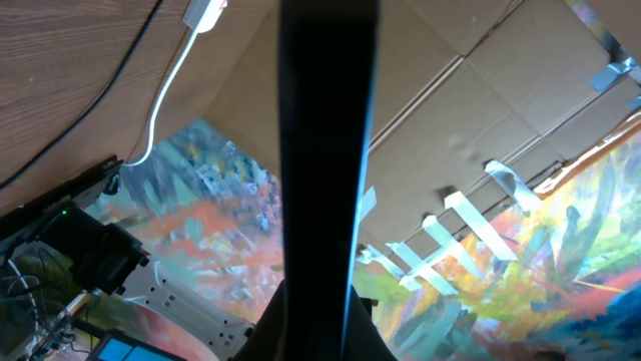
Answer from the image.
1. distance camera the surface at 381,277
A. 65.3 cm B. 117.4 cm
B. 117.4 cm
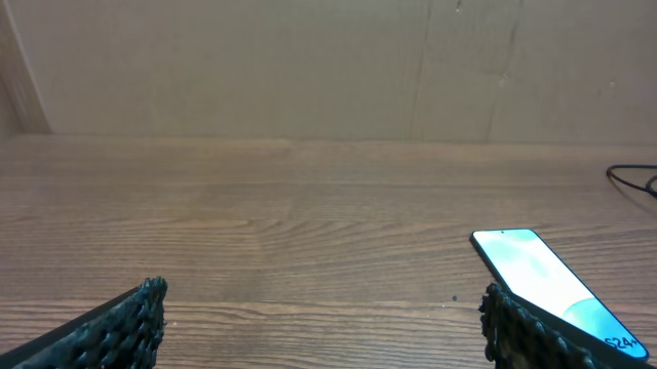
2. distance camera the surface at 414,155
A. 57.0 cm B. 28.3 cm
A. 57.0 cm
